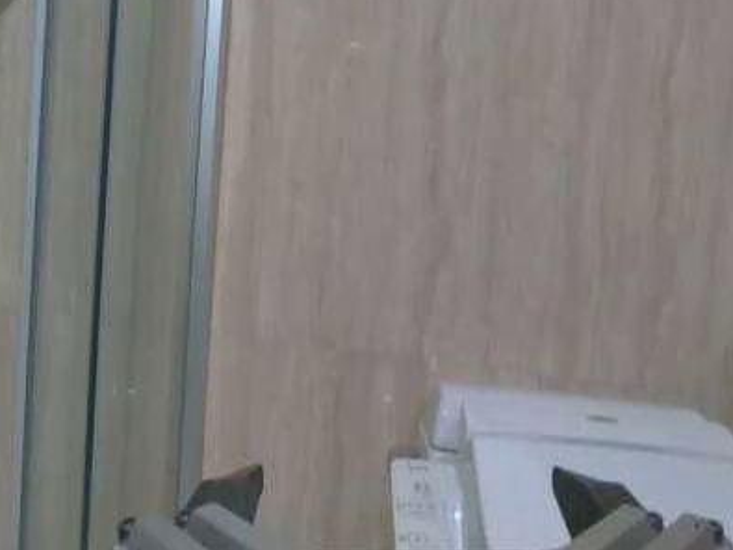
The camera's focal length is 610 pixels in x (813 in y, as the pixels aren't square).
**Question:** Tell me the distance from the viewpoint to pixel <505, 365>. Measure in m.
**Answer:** 1.042

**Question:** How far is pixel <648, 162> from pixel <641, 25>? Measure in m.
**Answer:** 0.176

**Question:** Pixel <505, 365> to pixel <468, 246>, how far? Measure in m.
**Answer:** 0.169

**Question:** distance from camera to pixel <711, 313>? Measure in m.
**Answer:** 1.039

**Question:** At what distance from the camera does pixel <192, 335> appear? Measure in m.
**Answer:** 0.951

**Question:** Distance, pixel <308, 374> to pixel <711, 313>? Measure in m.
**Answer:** 0.709

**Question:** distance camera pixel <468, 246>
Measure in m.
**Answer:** 1.035

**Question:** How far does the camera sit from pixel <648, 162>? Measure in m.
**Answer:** 1.038

